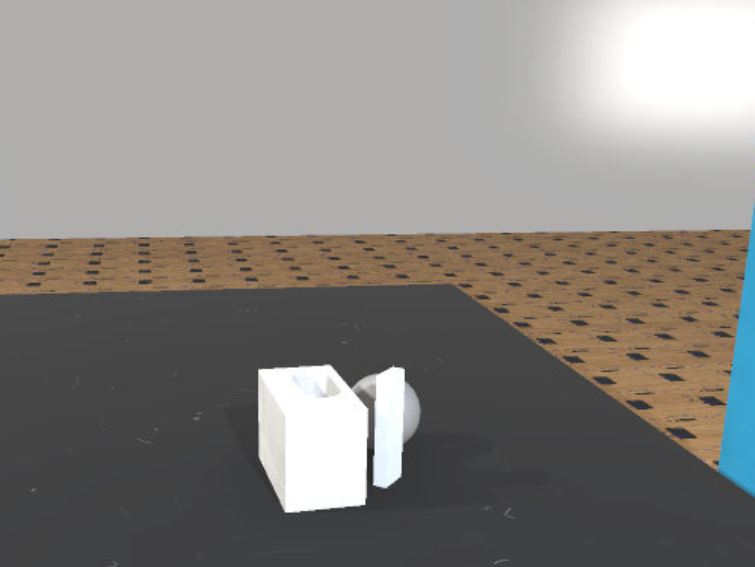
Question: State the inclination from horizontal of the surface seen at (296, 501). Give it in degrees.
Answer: 90

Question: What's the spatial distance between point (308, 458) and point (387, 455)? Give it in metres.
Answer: 0.05

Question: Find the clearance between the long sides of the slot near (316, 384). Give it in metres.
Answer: 0.02

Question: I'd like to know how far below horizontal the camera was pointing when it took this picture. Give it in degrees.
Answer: 12

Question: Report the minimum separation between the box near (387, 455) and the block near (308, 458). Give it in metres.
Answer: 0.01

